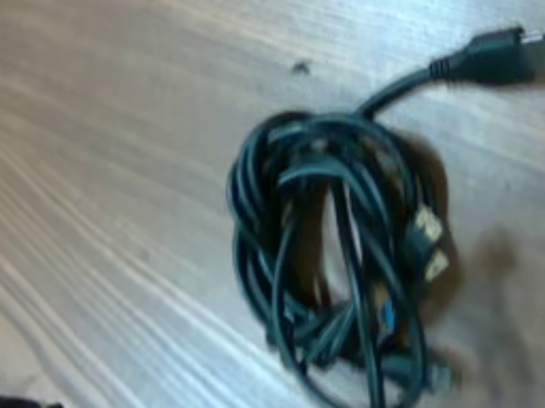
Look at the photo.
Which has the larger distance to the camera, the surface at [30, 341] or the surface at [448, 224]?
Farther: the surface at [30, 341]

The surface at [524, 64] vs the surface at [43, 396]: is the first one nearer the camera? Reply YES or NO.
YES.

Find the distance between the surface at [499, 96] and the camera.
The depth is 269 millimetres.

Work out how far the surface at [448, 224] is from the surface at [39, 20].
~320 millimetres

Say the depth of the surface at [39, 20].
The surface at [39, 20] sits about 469 millimetres away.

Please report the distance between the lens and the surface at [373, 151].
The camera is 298 millimetres from the surface at [373, 151].

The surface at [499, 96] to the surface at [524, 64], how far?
Estimated: 16 millimetres.

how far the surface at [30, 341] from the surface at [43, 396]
roughly 37 millimetres

